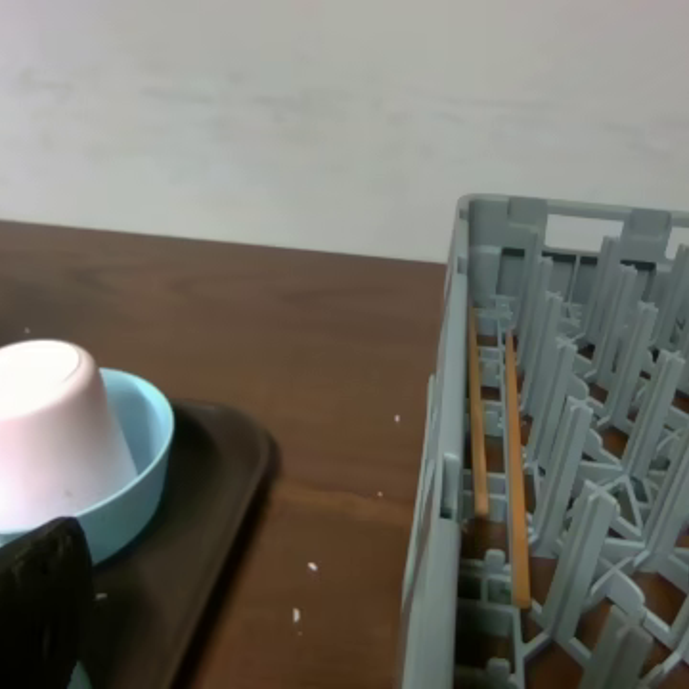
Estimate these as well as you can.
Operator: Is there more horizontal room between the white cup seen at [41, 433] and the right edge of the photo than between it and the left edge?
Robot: yes
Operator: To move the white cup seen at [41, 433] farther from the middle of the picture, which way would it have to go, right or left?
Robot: left
